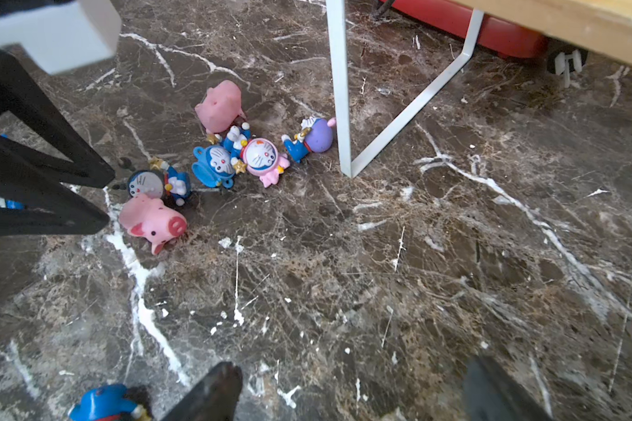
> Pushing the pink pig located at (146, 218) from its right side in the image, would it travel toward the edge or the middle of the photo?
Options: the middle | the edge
the edge
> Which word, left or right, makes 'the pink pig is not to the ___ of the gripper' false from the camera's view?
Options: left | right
left
